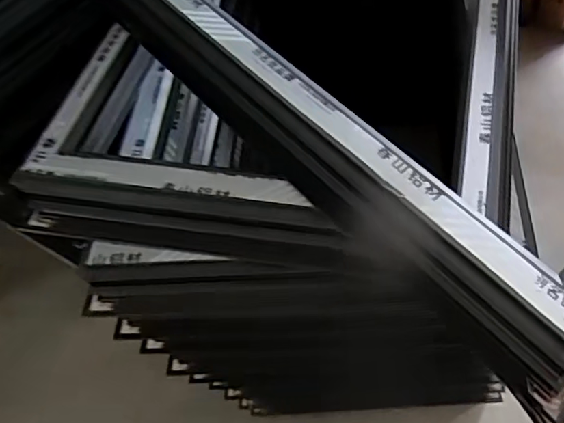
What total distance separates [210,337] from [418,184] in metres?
0.433

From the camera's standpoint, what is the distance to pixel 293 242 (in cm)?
57.9

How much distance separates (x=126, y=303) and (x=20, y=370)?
88.5cm

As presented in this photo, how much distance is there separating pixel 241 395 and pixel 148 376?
0.375m

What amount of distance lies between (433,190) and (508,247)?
76mm

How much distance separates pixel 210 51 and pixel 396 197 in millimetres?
264

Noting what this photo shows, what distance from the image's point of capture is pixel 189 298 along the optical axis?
67.9 centimetres

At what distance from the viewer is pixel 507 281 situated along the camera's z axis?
36.5 cm

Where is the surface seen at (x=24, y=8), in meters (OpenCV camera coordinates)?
(-0.393, -0.328, 0.935)

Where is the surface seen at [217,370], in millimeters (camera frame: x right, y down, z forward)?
(-86, 239, 865)

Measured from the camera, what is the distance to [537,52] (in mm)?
1766

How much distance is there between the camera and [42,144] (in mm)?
626

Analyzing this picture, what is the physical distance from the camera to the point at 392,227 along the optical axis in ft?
1.457

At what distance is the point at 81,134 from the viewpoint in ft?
2.320

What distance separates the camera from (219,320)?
0.720m

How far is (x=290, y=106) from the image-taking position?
483mm

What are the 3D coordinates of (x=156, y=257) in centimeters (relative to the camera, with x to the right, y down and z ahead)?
(-12.7, 4.7, 62.0)

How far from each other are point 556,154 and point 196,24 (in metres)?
1.326
